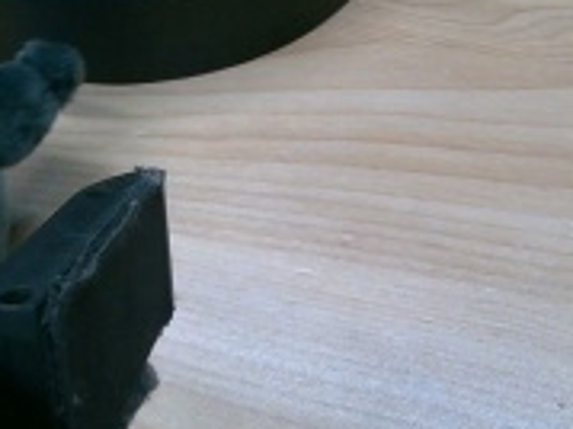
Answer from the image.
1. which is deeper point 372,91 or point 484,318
point 372,91
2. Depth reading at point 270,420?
roughly 5.5 in
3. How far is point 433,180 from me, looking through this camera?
roughly 6.8 in
